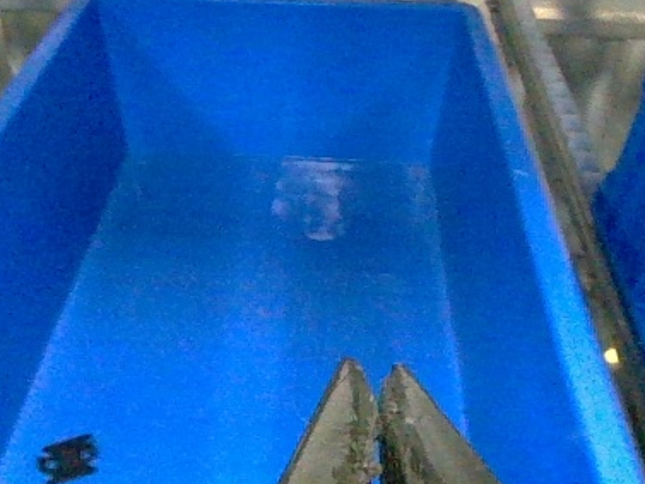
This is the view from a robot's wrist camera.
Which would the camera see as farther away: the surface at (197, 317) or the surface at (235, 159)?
surface at (235, 159)
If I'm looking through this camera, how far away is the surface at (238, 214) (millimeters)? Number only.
642
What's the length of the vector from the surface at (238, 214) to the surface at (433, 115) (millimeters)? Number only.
221
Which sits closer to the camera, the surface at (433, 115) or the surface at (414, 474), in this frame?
surface at (414, 474)
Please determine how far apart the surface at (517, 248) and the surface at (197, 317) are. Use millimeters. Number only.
259
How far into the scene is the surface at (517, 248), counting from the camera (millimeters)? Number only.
409
